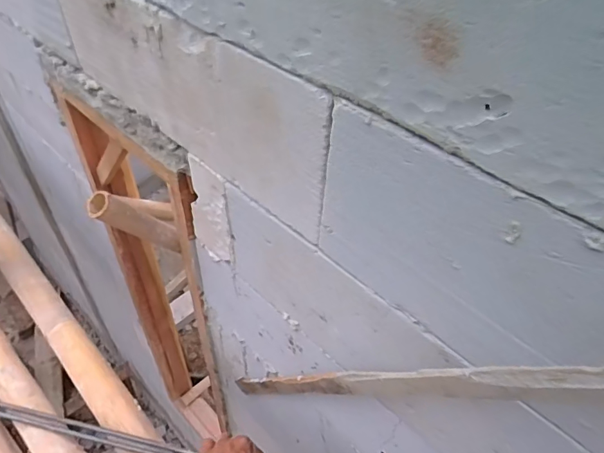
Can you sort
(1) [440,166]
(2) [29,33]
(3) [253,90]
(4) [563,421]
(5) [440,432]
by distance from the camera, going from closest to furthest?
1. (1) [440,166]
2. (4) [563,421]
3. (3) [253,90]
4. (5) [440,432]
5. (2) [29,33]

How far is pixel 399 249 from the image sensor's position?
1.368 feet

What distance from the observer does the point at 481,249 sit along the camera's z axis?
1.137ft

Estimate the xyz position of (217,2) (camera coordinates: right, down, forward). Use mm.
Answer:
(-83, -221, 431)

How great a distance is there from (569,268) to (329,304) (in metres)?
0.312

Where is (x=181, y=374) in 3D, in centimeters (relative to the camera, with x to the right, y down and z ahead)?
(-49.8, 61.3, 182.3)

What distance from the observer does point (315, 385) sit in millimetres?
682

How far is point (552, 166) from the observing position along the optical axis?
272 mm

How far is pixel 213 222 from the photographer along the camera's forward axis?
696 mm

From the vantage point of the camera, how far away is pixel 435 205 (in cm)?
35.8

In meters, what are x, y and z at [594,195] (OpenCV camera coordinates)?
(0.175, -0.018, 0.262)

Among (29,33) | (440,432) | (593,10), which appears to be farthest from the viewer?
(29,33)

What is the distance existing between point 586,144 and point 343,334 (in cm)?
39.2

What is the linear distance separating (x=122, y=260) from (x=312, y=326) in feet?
2.770

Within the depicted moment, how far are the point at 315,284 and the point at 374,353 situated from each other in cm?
11.2

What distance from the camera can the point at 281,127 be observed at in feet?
1.484

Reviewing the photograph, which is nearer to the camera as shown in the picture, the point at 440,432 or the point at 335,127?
the point at 335,127

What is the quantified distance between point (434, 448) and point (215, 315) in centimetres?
52.4

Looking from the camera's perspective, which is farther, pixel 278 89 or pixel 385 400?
pixel 385 400

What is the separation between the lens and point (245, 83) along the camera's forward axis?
461 millimetres

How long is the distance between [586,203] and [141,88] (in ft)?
1.945

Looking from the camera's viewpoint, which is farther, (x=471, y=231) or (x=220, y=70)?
(x=220, y=70)

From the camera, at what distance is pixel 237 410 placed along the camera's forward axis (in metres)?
1.205
